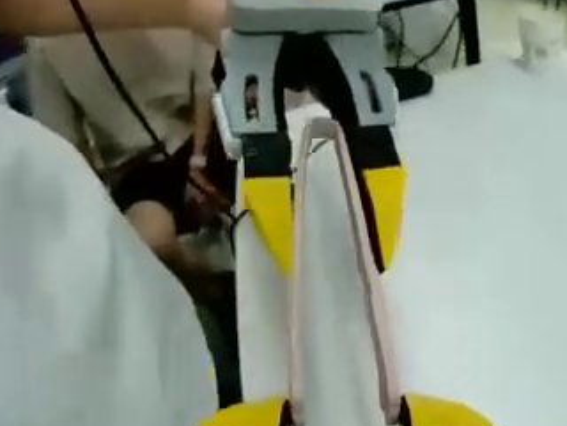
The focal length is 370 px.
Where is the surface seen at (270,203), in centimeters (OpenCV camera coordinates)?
(-0.6, -0.4, 15.8)

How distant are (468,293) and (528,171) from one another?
0.479 feet

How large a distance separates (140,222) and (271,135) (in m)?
0.60

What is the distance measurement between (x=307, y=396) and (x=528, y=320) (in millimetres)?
149

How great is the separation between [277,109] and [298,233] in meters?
0.06

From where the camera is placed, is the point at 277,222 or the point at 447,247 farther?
the point at 447,247

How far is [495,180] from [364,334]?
18.1 centimetres

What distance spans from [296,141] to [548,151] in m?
0.27

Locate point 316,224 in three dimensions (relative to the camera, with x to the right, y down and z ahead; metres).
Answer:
(0.028, 0.010, 0.319)

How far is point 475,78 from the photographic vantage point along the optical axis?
42.8 cm

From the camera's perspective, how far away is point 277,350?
0.24 m

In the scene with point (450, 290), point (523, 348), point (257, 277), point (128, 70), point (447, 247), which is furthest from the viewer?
point (128, 70)

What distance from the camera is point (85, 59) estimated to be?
26.12 inches

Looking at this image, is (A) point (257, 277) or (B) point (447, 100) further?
(B) point (447, 100)

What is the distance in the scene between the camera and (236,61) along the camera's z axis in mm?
176

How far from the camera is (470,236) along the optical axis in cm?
25.6

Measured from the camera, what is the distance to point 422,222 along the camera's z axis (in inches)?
11.15

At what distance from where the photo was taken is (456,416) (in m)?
0.08

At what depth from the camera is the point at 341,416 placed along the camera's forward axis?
7.72 inches

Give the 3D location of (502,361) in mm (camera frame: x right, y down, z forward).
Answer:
(127, 89, 183)

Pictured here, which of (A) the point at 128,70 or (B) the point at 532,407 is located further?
(A) the point at 128,70

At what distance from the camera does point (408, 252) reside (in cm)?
26.6

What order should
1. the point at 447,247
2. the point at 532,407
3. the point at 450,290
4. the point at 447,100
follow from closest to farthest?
the point at 532,407 < the point at 450,290 < the point at 447,247 < the point at 447,100
